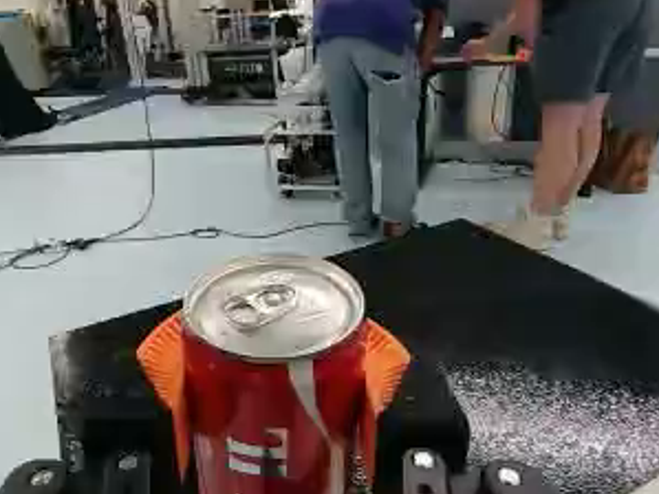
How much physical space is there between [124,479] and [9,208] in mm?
3642

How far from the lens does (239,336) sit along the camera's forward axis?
6.09 inches

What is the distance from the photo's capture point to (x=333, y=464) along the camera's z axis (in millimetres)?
174

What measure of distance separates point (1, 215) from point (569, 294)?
3406 millimetres

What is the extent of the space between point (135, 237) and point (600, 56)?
2188mm

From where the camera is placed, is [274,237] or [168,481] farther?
[274,237]

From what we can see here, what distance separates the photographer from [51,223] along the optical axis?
2.888 metres

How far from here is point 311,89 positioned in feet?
9.018

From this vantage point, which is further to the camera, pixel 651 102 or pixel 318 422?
pixel 651 102

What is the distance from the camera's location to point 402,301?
19.12 inches

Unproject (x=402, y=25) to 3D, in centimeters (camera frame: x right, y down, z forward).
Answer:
(27.5, -85.4, 205.8)

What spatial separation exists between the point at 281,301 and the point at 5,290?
244.8cm

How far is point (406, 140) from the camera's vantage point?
2257 millimetres

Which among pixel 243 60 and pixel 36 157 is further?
pixel 243 60

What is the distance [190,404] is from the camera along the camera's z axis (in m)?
0.168

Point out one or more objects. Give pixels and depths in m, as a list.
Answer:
- upright red can (272,468): 0.167 m

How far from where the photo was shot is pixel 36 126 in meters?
5.182

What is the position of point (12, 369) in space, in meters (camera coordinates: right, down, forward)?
(-1.060, 0.410, 1.674)
